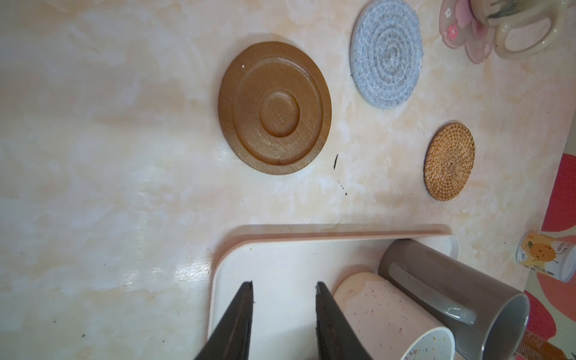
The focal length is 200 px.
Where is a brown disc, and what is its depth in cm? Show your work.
Pixel: (274, 106)
Edge pixels: (218, 108), (331, 108)
Size in the image = 331 - 218 = 113 px
Real size ≈ 10.8 cm
Depth = focal length · real size / size in the image = 200 · 10.8 / 113 = 19.1 cm
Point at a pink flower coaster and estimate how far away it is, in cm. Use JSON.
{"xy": [463, 30], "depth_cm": 26.8}
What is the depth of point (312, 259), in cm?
23.4
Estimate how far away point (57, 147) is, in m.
0.140
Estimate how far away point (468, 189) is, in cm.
33.4
